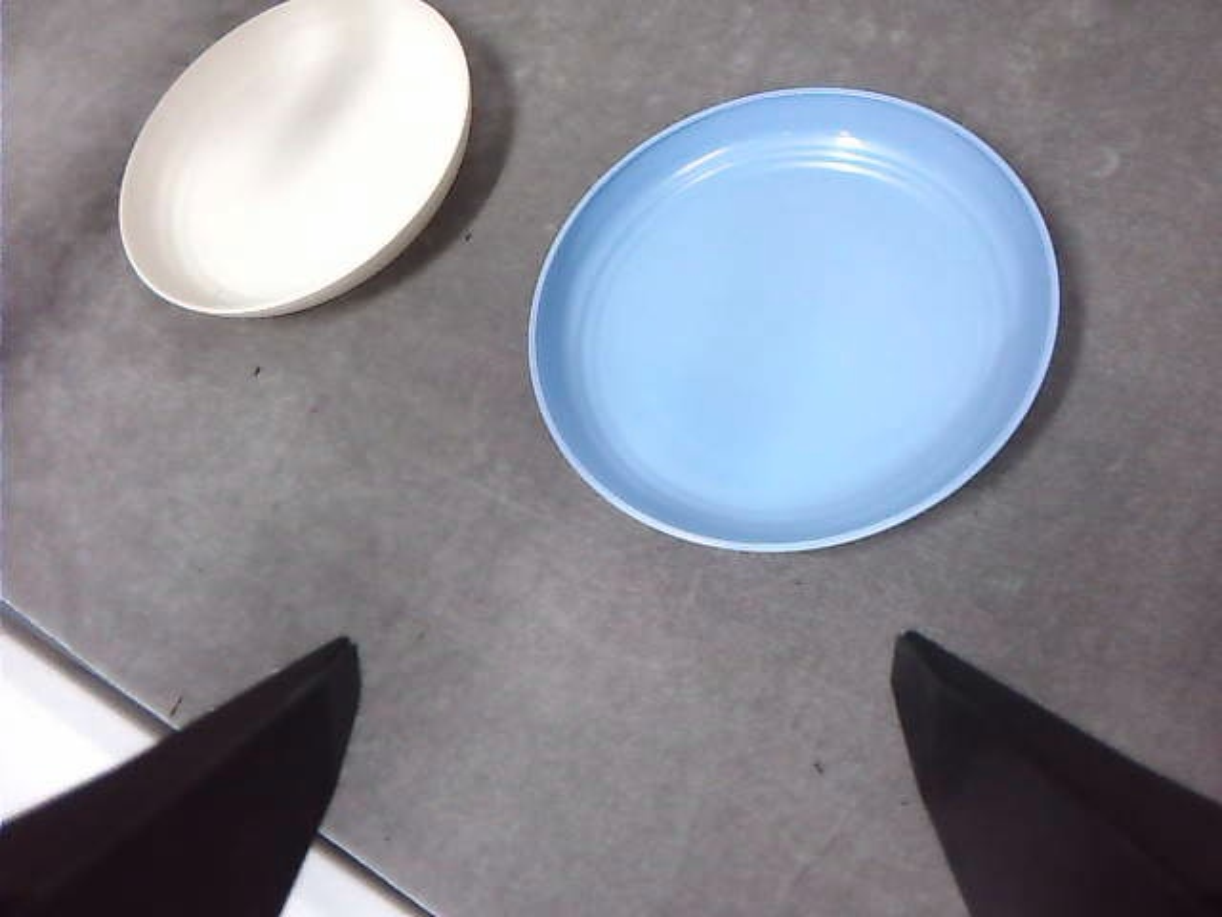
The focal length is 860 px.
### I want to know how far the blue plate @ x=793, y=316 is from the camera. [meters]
Estimated at 0.351 meters.

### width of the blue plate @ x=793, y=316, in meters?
0.198 meters, roughly.

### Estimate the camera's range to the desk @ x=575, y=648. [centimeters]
32.9 centimeters from the camera.

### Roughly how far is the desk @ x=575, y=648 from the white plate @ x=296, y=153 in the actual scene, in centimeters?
About 31.4 centimeters, straight-line.

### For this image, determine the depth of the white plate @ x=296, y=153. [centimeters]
Somewhere near 46.4 centimeters.

